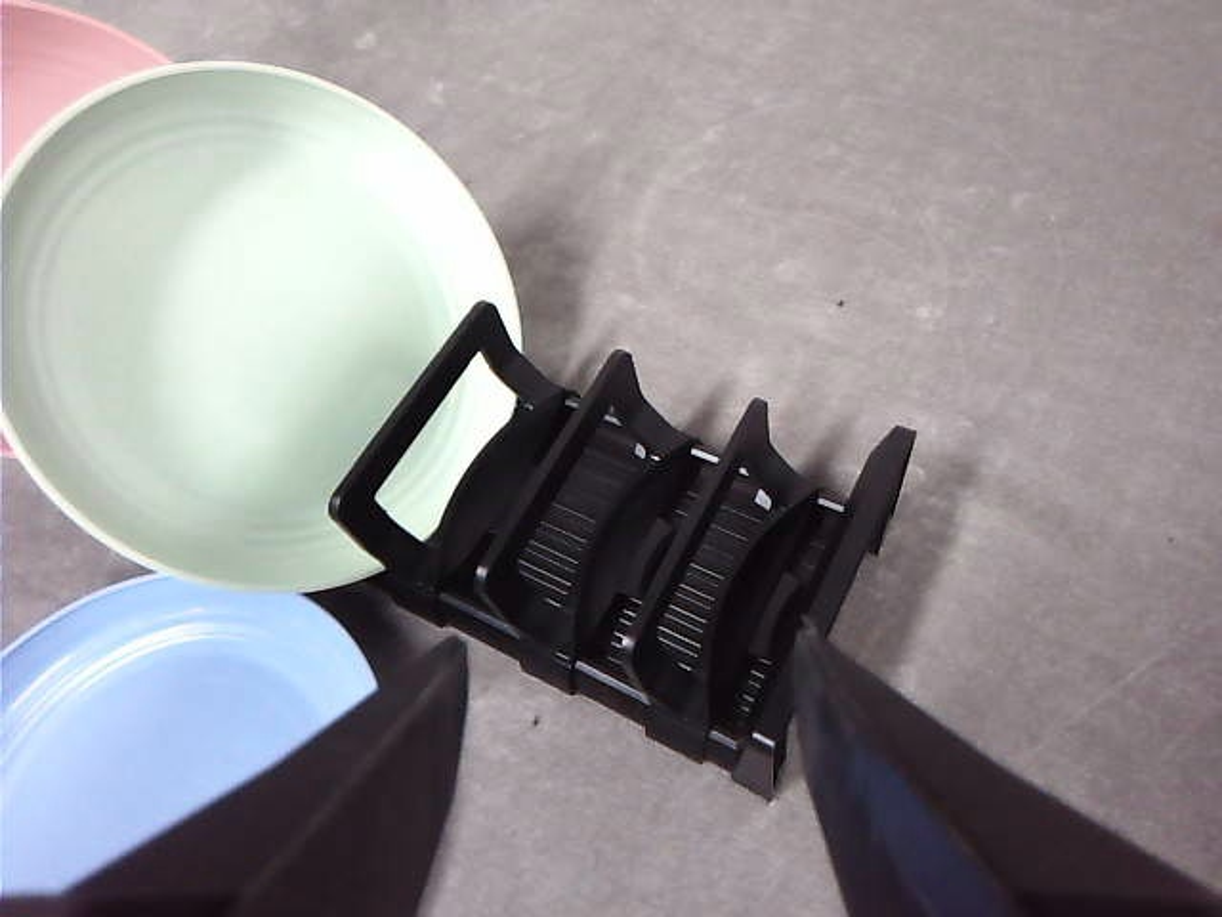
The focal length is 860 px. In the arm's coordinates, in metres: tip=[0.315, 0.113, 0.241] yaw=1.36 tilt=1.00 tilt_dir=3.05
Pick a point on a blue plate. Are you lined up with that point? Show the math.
Blue plate: pixel (163, 688)
Going straight down, the gripper lands at: (732, 899)
Error right in the picture ≈ -0.226 m
Error up in the picture ≈ 0.078 m
Picture right, in the arm's axes = (cos(yaw), sin(yaw)) = (cos(1.36), sin(1.36)) = (0.209, 0.978)
Picture up, in the arm's axes = (-sin(yaw), cos(yaw)) = (-0.978, 0.209)
Move = error right · picture right + error up · picture up = -0.226 · (0.209, 0.978) + 0.078 · (-0.978, 0.209) = (-0.124, -0.205) m
New position = tip + move = (0.315, 0.113) + (-0.124, -0.205) = (0.191, -0.092) m
Length of the move = √((-0.124)² + (-0.205)²) = 0.240 m
Lined up (within 0.02 m)? 0.240 ≥ 0.02, so no
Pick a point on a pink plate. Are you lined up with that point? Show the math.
Pink plate: pixel (58, 52)
Going straight down, the gripper lands at: (732, 899)
Error right in the picture ≈ -0.273 m
Error up in the picture ≈ 0.326 m
Picture right, in the arm's axes = (cos(yaw), sin(yaw)) = (cos(1.36), sin(1.36)) = (0.209, 0.978)
Picture up, in the arm's axes = (-sin(yaw), cos(yaw)) = (-0.978, 0.209)
Move = error right · picture right + error up · picture up = -0.273 · (0.209, 0.978) + 0.326 · (-0.978, 0.209) = (-0.376, -0.199) m
New position = tip + move = (0.315, 0.113) + (-0.376, -0.199) = (-0.061, -0.086) m
Length of the move = √((-0.376)² + (-0.199)²) = 0.425 m
Lined up (within 0.02 m)? 0.425 ≥ 0.02, so no
